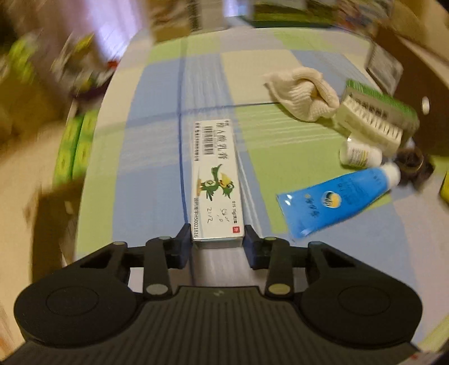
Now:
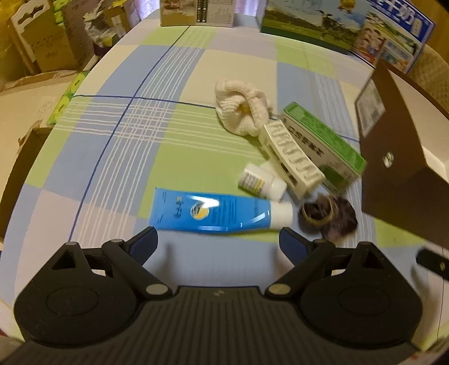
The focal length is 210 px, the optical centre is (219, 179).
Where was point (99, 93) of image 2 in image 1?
[130, 118]
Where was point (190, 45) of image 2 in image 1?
[201, 53]
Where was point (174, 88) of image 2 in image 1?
[220, 93]
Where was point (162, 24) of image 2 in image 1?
[158, 40]
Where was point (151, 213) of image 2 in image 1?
[288, 224]
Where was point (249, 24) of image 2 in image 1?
[238, 24]
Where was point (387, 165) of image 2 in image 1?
[427, 110]
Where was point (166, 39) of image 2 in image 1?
[171, 53]
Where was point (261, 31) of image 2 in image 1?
[254, 26]
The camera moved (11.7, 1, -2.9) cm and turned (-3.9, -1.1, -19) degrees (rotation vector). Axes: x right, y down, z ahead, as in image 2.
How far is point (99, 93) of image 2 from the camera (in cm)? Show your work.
Match in image 1: (130, 118)
Lens distortion: too large to triangulate
Depth by eye ≈ 28.4 cm
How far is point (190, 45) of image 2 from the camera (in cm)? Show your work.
Match in image 1: (201, 53)
Lens distortion: too large to triangulate
Depth by eye ≈ 36.4 cm
